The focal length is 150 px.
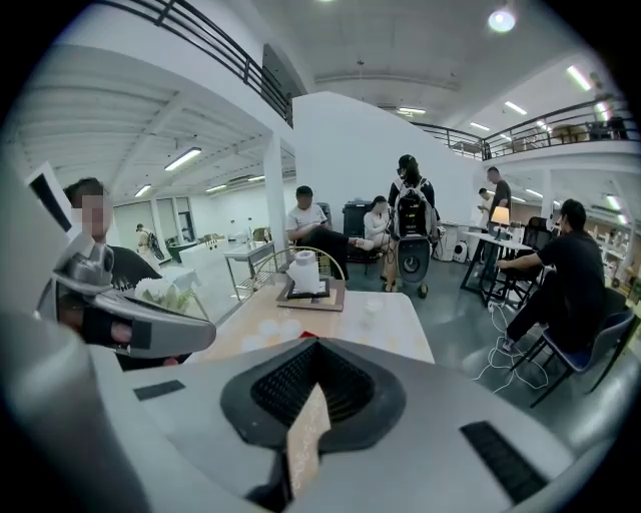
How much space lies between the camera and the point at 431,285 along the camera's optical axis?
5.772 feet

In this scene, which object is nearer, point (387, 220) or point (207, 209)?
point (387, 220)

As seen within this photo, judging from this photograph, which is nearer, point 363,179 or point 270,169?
point 270,169

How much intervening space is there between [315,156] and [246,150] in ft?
5.029

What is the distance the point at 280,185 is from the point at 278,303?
2.374 metres

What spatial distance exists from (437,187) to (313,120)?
2.988m

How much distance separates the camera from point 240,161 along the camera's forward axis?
335.2 cm

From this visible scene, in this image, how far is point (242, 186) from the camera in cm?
446.7

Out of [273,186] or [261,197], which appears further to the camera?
[261,197]

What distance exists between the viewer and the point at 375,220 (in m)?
2.091

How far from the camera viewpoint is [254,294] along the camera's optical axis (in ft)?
2.020

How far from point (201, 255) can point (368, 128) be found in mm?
4768

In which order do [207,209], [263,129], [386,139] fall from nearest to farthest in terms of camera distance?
[263,129], [386,139], [207,209]

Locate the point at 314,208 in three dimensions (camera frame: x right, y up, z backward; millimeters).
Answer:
(-79, 679, -1905)

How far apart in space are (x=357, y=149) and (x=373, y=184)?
79.3 centimetres

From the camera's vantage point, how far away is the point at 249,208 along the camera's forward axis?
4689mm

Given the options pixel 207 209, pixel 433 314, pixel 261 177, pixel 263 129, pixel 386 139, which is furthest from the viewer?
pixel 207 209

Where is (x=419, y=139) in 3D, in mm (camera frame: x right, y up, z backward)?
(2075, 2567, -2347)

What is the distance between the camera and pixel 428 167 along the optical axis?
2.501 metres

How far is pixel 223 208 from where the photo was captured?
477.3cm

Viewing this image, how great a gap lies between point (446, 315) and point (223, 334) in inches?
71.18

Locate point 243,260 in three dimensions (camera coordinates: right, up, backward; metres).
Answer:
(-0.988, 0.012, -1.809)

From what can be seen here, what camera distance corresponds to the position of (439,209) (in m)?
2.705
